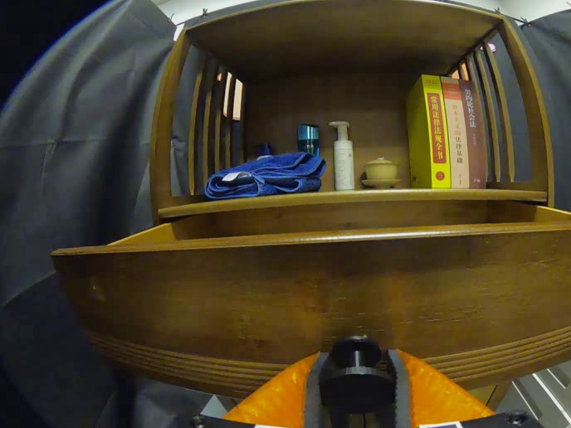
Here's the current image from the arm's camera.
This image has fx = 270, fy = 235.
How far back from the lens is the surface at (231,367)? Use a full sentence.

The surface at (231,367) lies at roughly 15.2cm from the camera.

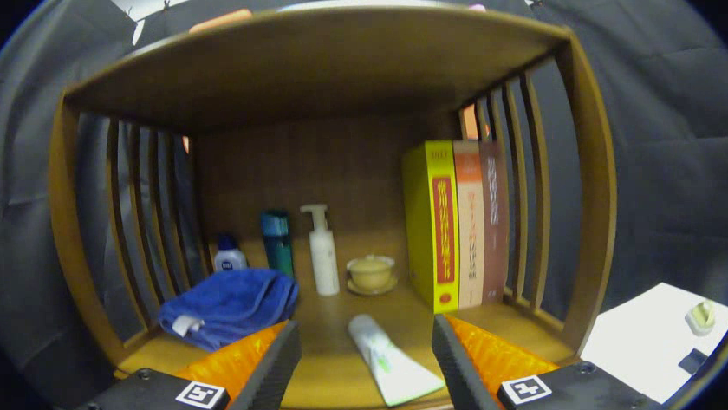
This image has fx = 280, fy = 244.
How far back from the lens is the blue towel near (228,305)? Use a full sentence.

The blue towel near (228,305) lies at roughly 33.8cm from the camera.

